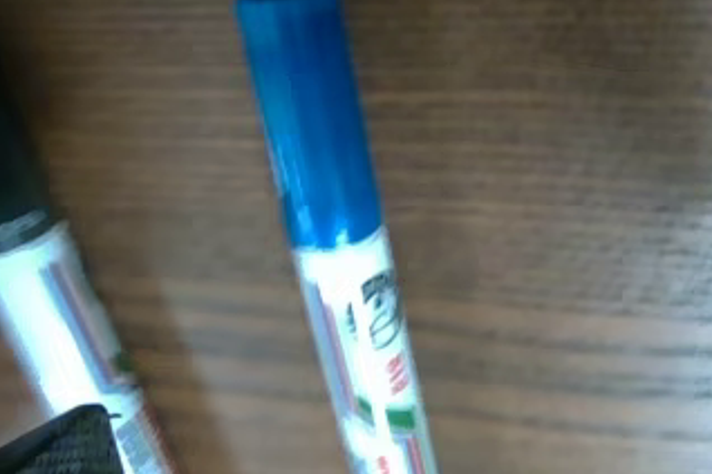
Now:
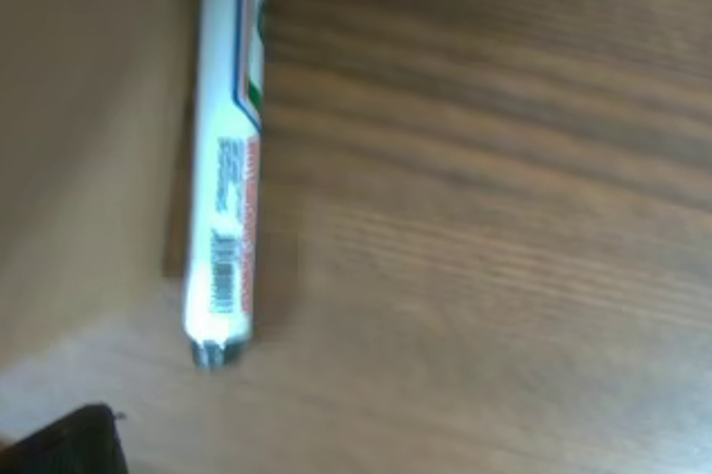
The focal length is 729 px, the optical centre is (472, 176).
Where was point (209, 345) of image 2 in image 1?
out of view
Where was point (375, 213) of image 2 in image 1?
hidden
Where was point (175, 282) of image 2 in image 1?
out of view
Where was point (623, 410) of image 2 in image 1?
out of view
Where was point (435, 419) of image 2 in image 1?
out of view
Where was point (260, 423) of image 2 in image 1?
out of view
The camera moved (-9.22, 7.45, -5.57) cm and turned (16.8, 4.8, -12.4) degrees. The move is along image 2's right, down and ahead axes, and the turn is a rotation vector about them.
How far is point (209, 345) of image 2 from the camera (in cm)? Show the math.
In image 1: out of view, so can't triangulate
Depth by eye ≈ 18.3 cm
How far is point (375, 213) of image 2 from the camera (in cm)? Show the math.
In image 1: hidden, so can't triangulate
Depth by eye ≈ 19.0 cm
